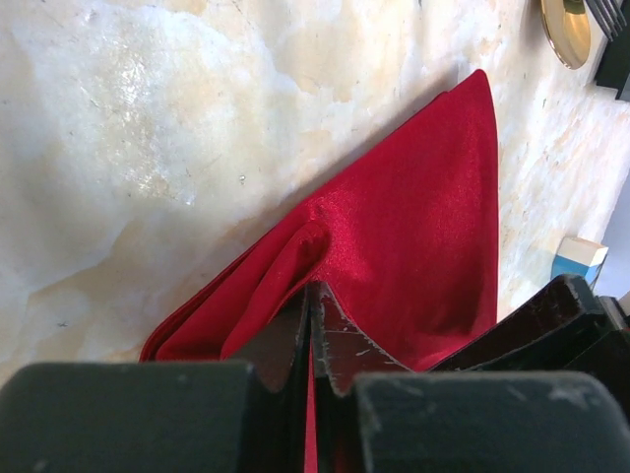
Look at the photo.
Prompt: The spot at <200, 83> — depth (millimetres)? Return JSON.
Response: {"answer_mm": 101}

Prompt: The napkin at <418, 227> — depth (millimetres)? Return JSON.
Response: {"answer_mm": 190}

Prompt: The spot at <290, 214> — depth (millimetres)? Return JSON.
Response: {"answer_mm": 138}

Prompt: The spot at <561, 360> — depth (millimetres)? Return JSON.
Response: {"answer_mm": 186}

Prompt: The spot at <26, 337> — depth (millimetres)? Return JSON.
Response: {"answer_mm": 94}

Prompt: The spot at <329, 131> — depth (millimetres)? Return JSON.
Response: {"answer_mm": 138}

